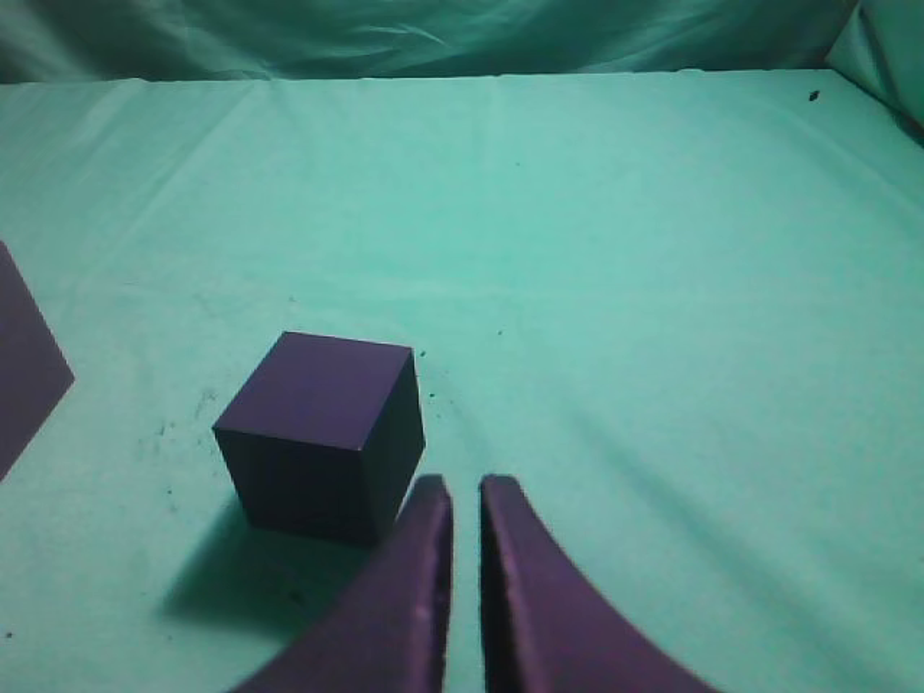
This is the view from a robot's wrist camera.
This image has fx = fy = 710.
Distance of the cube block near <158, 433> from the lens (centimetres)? 31.6
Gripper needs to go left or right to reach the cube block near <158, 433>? left
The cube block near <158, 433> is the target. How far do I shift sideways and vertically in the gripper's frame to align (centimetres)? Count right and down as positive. (-13.0, 10.3)
